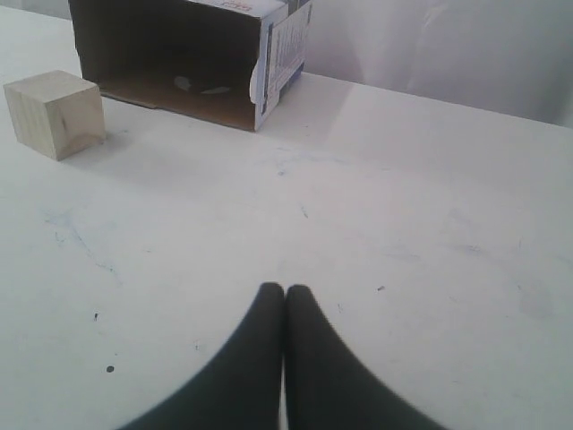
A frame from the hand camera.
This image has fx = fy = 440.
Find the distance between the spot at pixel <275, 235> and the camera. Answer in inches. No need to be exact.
That's 15 in.
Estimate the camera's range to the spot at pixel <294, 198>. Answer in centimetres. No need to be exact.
Close to 44 cm.
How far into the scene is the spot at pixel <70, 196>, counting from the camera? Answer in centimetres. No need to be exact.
Somewhere near 40 cm.
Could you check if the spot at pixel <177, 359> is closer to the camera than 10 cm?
no
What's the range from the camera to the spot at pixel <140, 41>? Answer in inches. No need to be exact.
25 in or so.
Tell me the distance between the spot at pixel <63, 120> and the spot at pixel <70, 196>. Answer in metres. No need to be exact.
~0.08 m
